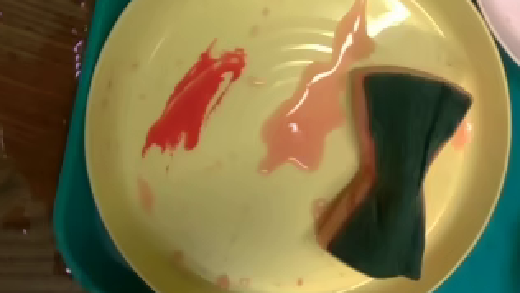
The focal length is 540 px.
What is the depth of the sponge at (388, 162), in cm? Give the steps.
Actual size ≈ 9.0 cm
Endpoints: (357, 270), (415, 71)
Size in the image = √((415 - 357)² + (270 - 71)²) = 207 px
Depth = focal length × actual size / size in the image = 540 × 9.0 / 207 = 23.5 cm
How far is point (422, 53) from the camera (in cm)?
24.4
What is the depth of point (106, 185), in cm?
23.0
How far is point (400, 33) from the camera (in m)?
0.240
